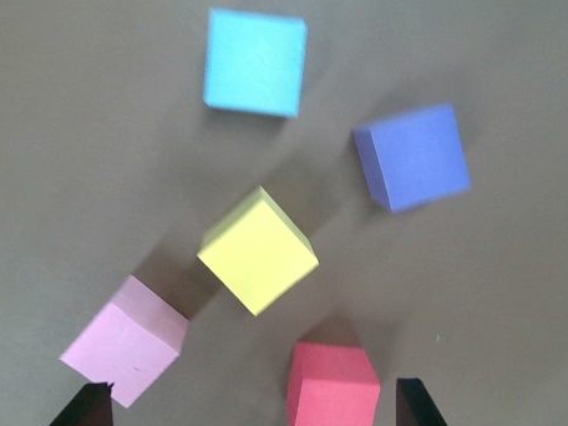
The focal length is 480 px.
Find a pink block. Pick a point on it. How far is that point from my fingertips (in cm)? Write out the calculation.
Where the fingertips would meet: pixel (255, 389), depth ≈ 16.4 cm
Pink block: pixel (132, 339), depth ≈ 34.2 cm
Ahead = object depth − fingertip depth = 34.2 − 16.4 = 17.8 cm
Right of the fingertips ≈ -9.9 cm
Down from the fingertips ≈ 3.0 cm
Total distance = √(ahead² + right² + down²) = √(17.8² + (-9.9)² + 3.0²) = 20.6 cm
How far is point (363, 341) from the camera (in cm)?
42.3
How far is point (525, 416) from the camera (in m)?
0.454
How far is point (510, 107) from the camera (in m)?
0.388
